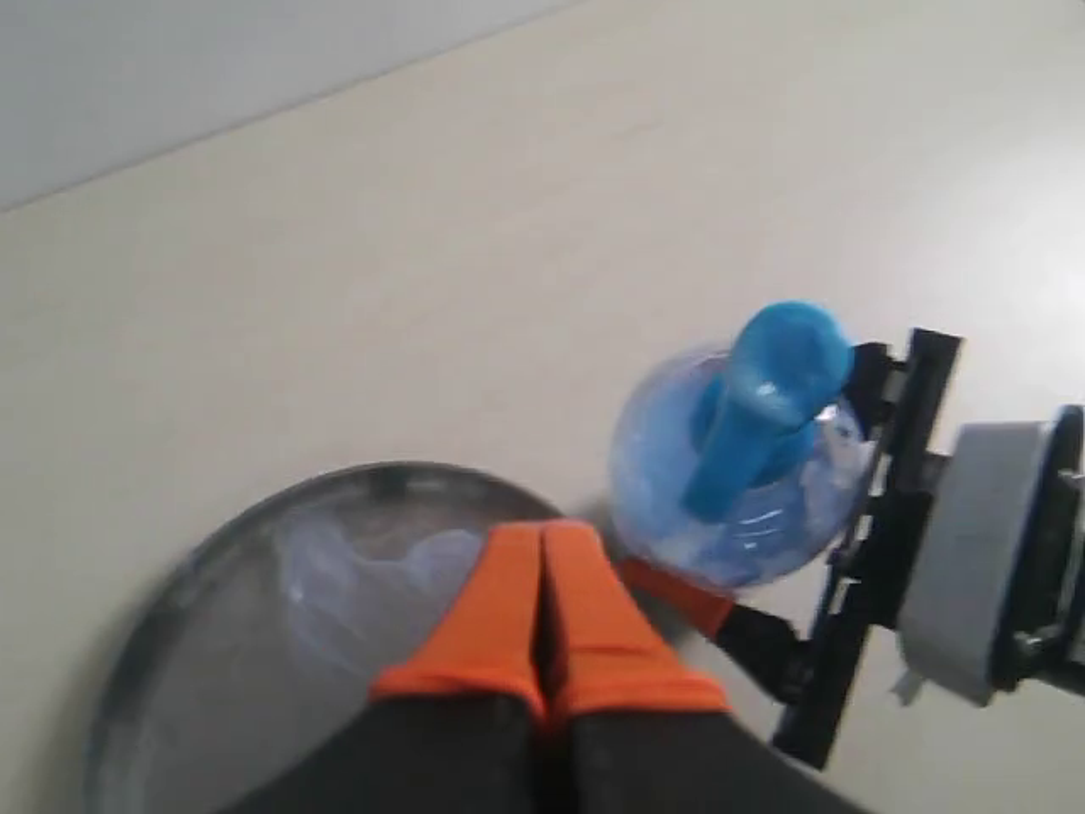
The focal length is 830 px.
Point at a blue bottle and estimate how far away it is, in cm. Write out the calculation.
Location: (755, 509)
Endpoints: (688, 353), (801, 564)
Size in the image = √((801 - 688)² + (564 - 353)²) = 239 px
True size ≈ 9.2 cm
Depth = focal length × true size / size in the image = 830 × 9.2 / 239 = 31.9 cm
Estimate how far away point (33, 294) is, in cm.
49.0
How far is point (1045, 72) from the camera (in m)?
0.696
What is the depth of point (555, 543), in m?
0.108
